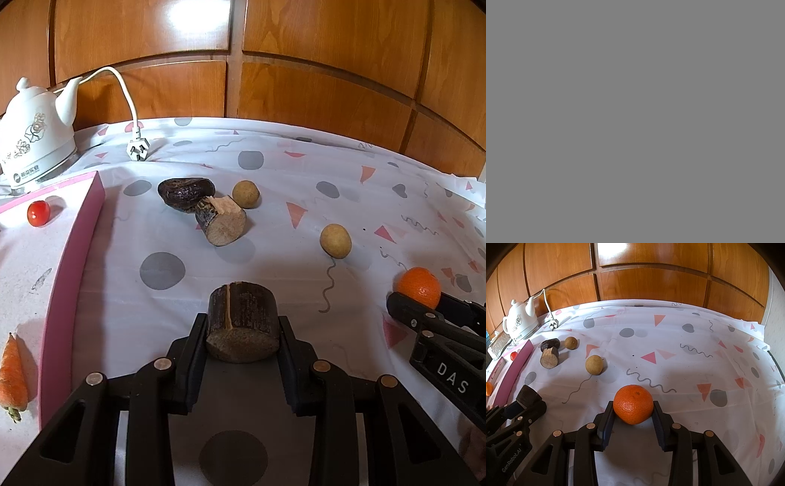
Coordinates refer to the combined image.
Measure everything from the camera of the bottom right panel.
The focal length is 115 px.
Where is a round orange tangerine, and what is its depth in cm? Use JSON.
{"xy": [633, 403], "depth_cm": 9.7}
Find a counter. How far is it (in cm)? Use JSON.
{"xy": [673, 340], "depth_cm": 20.6}
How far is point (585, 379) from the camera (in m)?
0.149
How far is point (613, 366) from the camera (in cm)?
16.5
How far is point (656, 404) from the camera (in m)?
0.108
